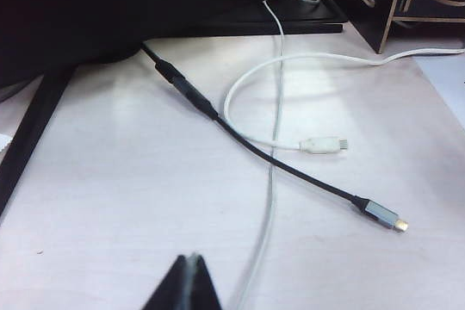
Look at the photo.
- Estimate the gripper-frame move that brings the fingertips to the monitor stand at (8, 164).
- Move 15.7cm to the left, 9.5cm down and 17.0cm forward.
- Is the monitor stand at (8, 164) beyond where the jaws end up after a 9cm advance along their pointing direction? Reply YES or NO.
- YES
